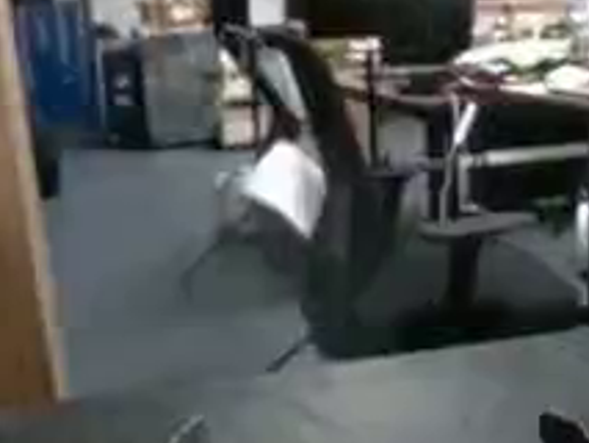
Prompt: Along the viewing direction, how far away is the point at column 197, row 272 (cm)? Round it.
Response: 369 centimetres

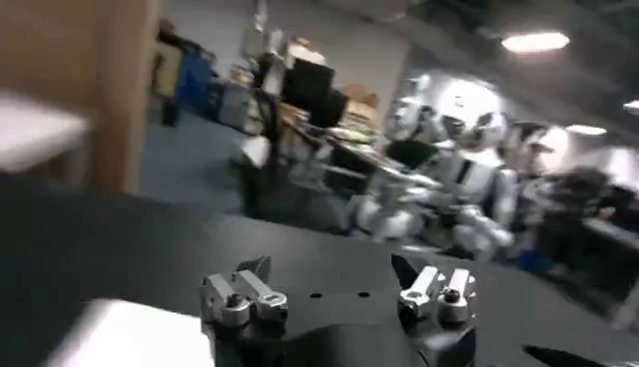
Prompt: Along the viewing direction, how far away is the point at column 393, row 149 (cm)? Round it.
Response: 213 centimetres

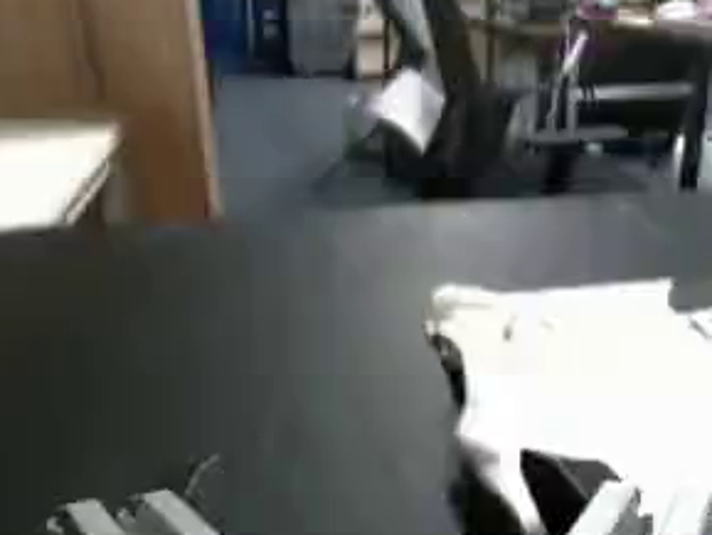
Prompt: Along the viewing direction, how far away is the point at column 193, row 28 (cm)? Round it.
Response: 110 centimetres

